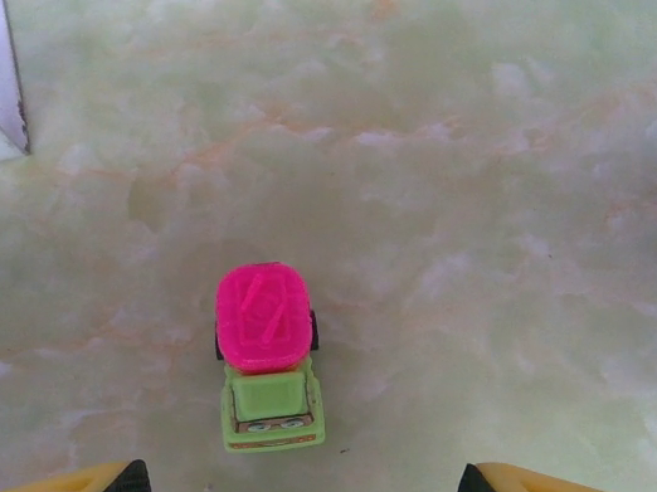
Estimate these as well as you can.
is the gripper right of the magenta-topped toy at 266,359 Yes.
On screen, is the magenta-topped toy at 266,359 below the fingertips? No.
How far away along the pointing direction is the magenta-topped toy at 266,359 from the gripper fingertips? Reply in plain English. Estimated 0.03m.
